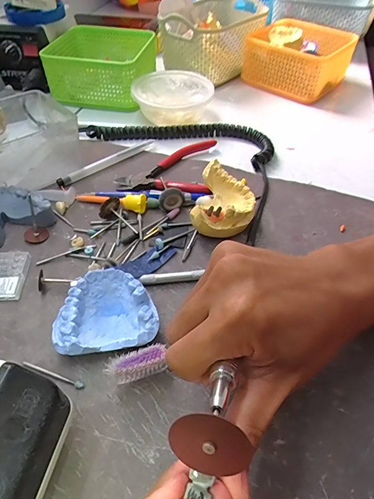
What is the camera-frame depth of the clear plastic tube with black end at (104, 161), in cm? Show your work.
Opposite edges: (57, 185), (153, 141)
True span parallel to the image plane ≈ 11.8 cm
Apparent span = √((153 - 57)² + (185 - 141)²) = 106 px
Focal length ≈ 350 px
Distance = focal length · true span / apparent span = 350 · 11.8 / 106 = 39.0 cm
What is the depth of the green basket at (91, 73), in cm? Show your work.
Opposite edges: (42, 67), (156, 67)
True span parallel to the image plane ≈ 16.5 cm
Apparent span = 156 - 42 = 114 px
Distance = focal length · true span / apparent span = 350 · 16.5 / 114 = 50.7 cm
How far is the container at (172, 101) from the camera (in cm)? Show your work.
Opposite edges: (131, 94), (214, 94)
True span parallel to the image plane ≈ 11.0 cm
Apparent span = 214 - 131 = 83 px
Distance = focal length · true span / apparent span = 350 · 11.0 / 83 = 46.4 cm
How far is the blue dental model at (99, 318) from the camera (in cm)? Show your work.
Opposite edges: (52, 325), (159, 325)
True span parallel to the image plane ≈ 7.7 cm
Apparent span = 159 - 52 = 107 px
Distance = focal length · true span / apparent span = 350 · 7.7 / 107 = 25.2 cm
